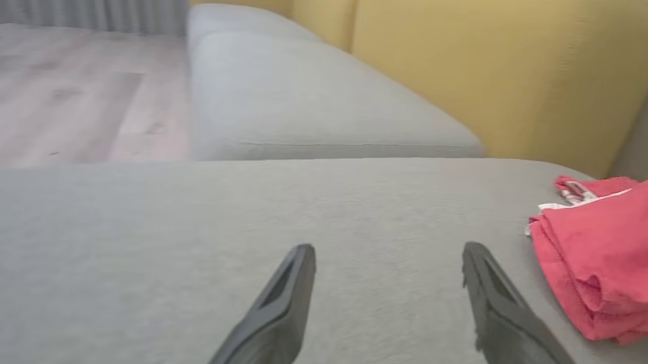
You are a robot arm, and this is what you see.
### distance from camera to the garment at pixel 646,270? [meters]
0.225 m

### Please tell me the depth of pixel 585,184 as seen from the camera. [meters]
0.430 m

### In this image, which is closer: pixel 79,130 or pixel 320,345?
pixel 320,345

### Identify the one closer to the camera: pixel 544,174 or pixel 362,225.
pixel 362,225

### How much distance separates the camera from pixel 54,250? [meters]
0.268 m

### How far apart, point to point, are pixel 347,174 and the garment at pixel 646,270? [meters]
0.290 m

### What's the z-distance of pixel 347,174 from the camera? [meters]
0.420 m

